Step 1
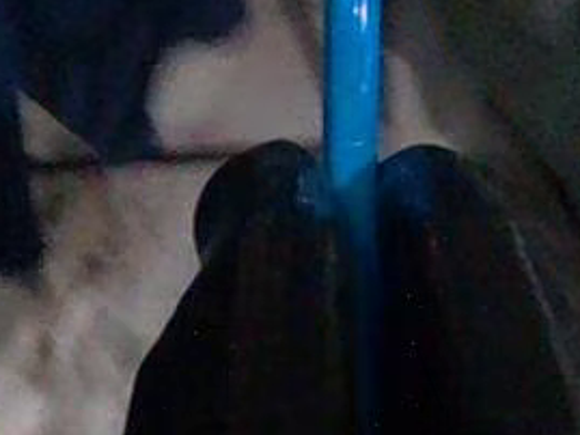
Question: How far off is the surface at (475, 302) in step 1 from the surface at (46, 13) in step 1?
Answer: 497 mm.

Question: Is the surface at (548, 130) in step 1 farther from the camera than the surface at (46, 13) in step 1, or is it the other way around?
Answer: The surface at (548, 130) in step 1.

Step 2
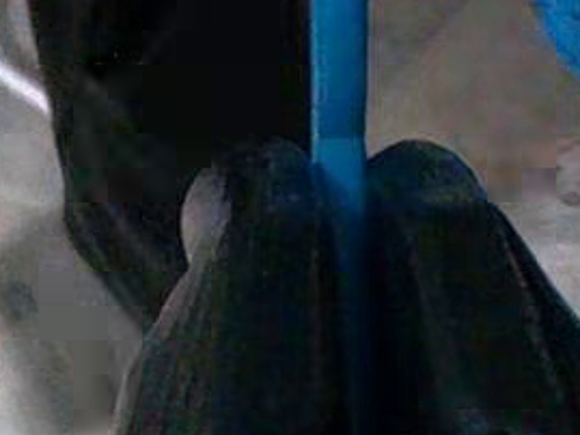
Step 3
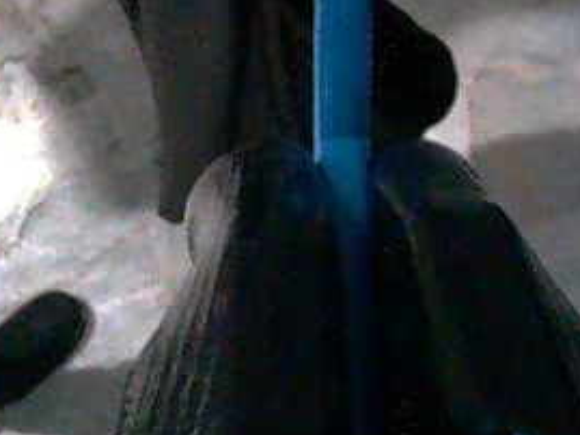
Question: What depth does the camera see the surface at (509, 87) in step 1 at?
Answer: 958 mm.

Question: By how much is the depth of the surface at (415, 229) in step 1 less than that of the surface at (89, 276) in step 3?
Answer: 738 mm.

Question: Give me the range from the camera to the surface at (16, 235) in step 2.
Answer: 994 mm.

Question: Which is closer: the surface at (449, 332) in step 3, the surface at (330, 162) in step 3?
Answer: The surface at (449, 332) in step 3.

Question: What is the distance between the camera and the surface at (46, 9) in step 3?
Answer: 963 mm.

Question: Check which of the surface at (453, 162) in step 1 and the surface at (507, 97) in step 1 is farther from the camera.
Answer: The surface at (507, 97) in step 1.

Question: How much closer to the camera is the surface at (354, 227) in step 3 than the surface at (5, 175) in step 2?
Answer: 956 mm.

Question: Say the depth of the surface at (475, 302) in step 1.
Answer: 69 mm.

